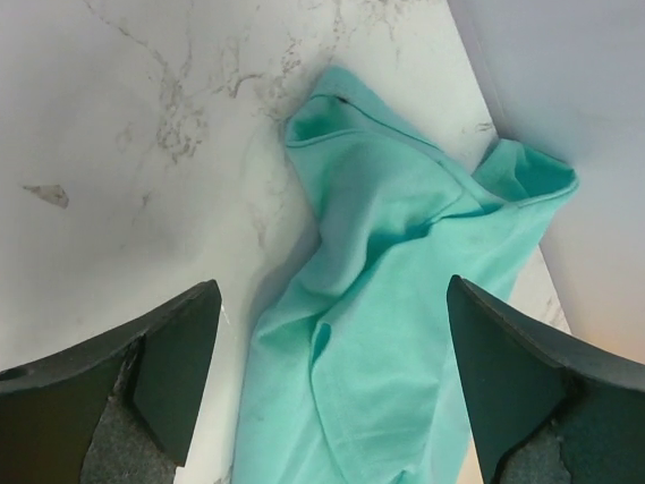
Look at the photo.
In camera coordinates, the surface at (71, 229) has a depth of 0.13 meters.
With the surface at (9, 252) set to zero depth, the surface at (395, 337) sits at 0.11 meters.
Along the camera's viewing axis, the surface at (425, 289) is 0.23 meters out.
From the camera's viewpoint, the farther of the surface at (550, 213) and the surface at (313, 327) is the surface at (550, 213).
The depth of the surface at (174, 397) is 0.11 meters.
The surface at (71, 229) lies at a distance from the surface at (550, 213) of about 0.25 meters.
